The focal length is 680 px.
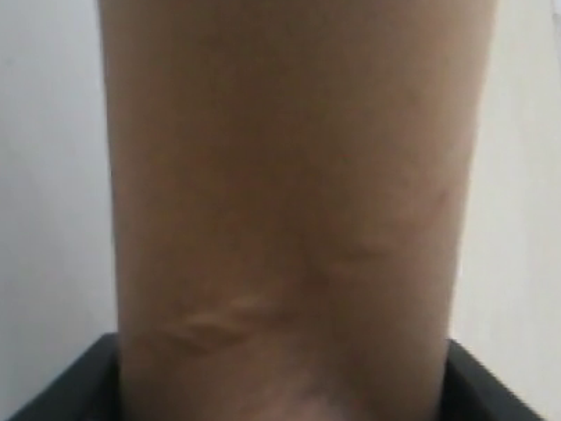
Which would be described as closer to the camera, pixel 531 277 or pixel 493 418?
pixel 493 418

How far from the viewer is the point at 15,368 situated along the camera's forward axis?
0.143 meters

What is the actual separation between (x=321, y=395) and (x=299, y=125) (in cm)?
3.5

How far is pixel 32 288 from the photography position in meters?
0.146

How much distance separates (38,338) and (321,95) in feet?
0.327

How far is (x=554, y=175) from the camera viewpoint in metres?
0.368

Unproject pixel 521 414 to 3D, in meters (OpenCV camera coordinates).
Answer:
(0.031, 0.026, 0.089)

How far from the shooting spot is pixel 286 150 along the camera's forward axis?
0.075 meters

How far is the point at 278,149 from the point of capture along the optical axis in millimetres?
75

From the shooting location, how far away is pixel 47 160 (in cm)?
14.9

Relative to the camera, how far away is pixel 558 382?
0.366 m

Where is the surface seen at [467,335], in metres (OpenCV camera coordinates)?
(0.079, 0.053, 0.291)

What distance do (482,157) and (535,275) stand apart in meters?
0.078

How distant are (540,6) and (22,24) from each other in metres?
0.295

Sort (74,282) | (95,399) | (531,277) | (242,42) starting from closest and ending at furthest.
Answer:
(242,42) → (95,399) → (74,282) → (531,277)

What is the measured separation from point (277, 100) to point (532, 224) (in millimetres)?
301

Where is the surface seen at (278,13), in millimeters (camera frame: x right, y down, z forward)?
(0, -20, 70)

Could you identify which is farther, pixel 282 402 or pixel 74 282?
pixel 74 282

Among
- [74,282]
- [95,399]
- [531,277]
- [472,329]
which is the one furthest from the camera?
[531,277]

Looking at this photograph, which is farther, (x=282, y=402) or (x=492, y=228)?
(x=492, y=228)

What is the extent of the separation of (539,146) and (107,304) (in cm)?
26.8

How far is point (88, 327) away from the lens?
6.09 inches

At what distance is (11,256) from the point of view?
0.143m
